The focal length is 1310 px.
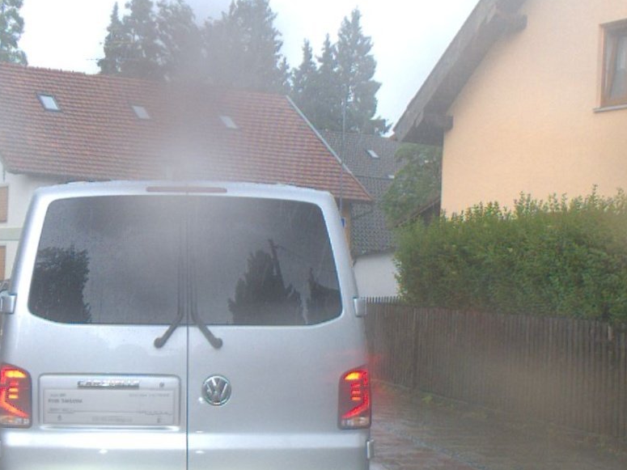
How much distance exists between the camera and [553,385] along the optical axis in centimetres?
1314

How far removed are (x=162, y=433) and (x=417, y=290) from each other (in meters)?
11.4

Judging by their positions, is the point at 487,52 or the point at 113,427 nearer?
the point at 113,427

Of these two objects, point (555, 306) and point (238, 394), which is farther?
point (555, 306)

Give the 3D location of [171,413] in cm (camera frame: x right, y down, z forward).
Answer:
(-64, 76, 582)

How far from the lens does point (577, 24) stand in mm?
20168

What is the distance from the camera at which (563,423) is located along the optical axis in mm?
12956

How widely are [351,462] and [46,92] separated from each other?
150 feet

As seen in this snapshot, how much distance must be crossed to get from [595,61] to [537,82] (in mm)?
1214

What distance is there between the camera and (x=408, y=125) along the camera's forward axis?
22.6 m

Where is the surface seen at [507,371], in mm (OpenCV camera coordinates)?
(2050, 1391, 14183)

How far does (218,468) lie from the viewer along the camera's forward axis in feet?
19.1

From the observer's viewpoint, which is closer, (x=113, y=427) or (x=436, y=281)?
(x=113, y=427)

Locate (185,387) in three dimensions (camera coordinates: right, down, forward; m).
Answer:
(-0.57, 0.65, 5.85)

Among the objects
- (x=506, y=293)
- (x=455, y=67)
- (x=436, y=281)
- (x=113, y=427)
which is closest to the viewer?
(x=113, y=427)

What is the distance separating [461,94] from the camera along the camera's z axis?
22416 millimetres

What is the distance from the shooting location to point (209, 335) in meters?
5.87

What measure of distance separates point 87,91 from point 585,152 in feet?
112

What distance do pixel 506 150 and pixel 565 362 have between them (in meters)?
8.77

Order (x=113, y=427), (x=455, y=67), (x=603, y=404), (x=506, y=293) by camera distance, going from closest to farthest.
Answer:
(x=113, y=427)
(x=603, y=404)
(x=506, y=293)
(x=455, y=67)

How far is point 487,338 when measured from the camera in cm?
1475

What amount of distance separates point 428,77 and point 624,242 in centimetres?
1032

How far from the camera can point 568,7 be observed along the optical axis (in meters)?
20.4
